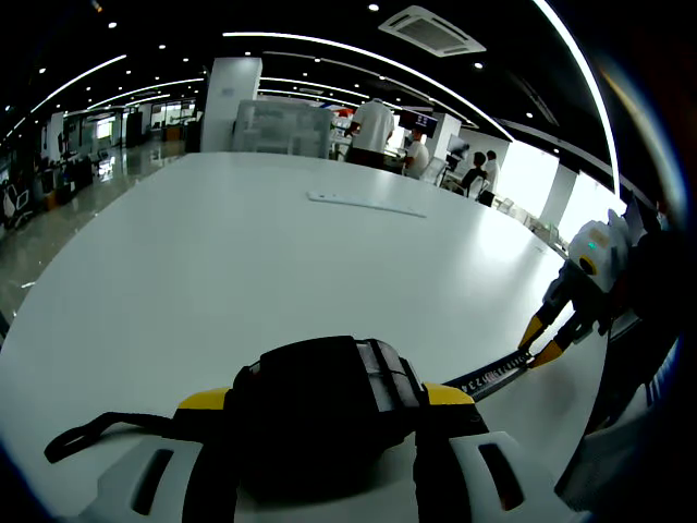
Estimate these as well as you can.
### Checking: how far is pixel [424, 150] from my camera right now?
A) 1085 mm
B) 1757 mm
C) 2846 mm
C)

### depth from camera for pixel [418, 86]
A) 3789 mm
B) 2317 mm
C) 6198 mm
A)

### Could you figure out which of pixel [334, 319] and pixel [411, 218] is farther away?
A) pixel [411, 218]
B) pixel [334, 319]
A)

